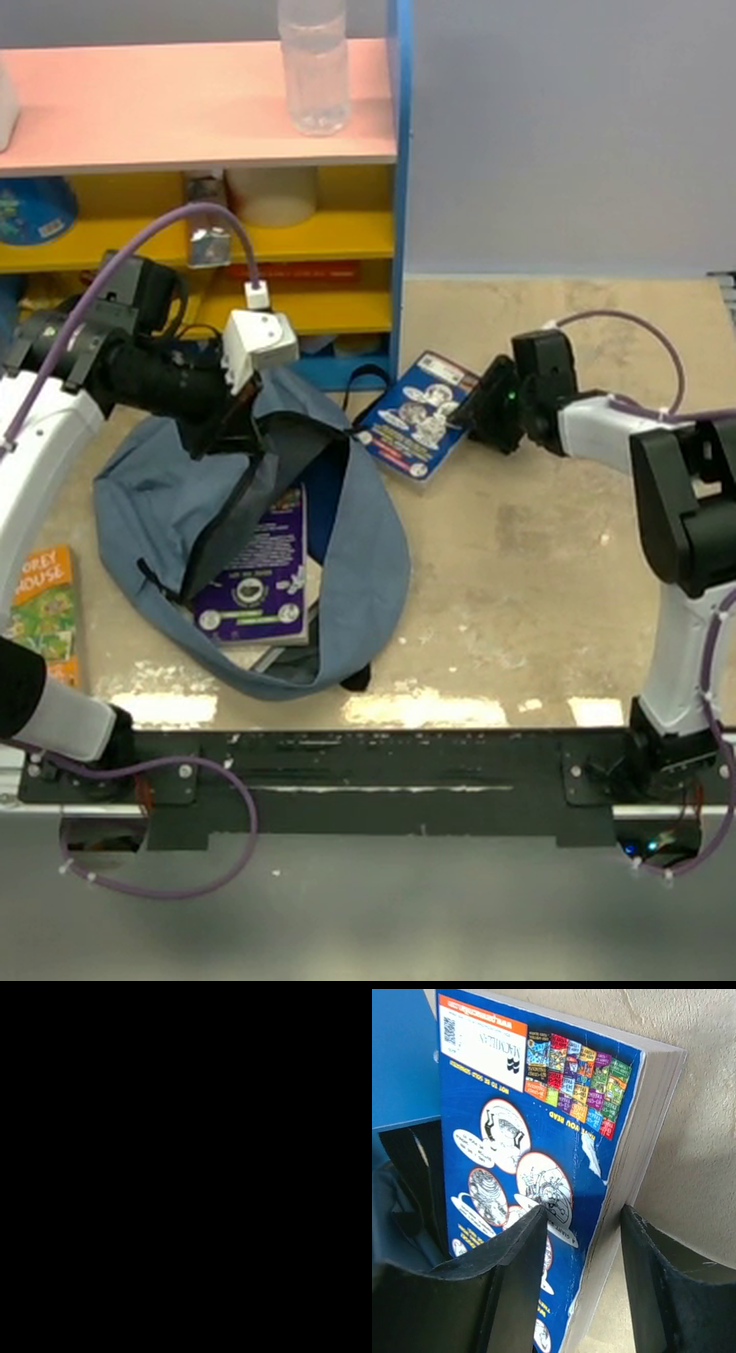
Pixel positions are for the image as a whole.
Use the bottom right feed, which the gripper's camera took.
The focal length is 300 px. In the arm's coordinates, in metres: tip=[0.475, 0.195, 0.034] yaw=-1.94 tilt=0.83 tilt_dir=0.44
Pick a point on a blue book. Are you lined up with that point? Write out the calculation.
Blue book: at (534, 1141)
Going straight down, the gripper lands at: (582, 1211)
Error right in the picture ~ -0.015 m
Error up in the picture ~ 0.036 m
Picture right, in the arm's axes = (cos(yaw), sin(yaw)) = (cos(-1.94), sin(-1.94)) = (-0.361, -0.933)
Picture up, in the arm's axes = (-sin(yaw), cos(yaw)) = (0.933, -0.361)
Move = error right * picture right + error up * picture up = -0.015 * (-0.361, -0.933) + 0.036 * (0.933, -0.361) = (0.039, 0.001) m
Target = tip + move = (0.475, 0.195) + (0.039, 0.001) = (0.514, 0.196) m
Distance to move = sqrt(0.039**2 + 0.001**2) = 0.039 m
Lined up (within 0.02 m)? 0.039 >= 0.02, so no
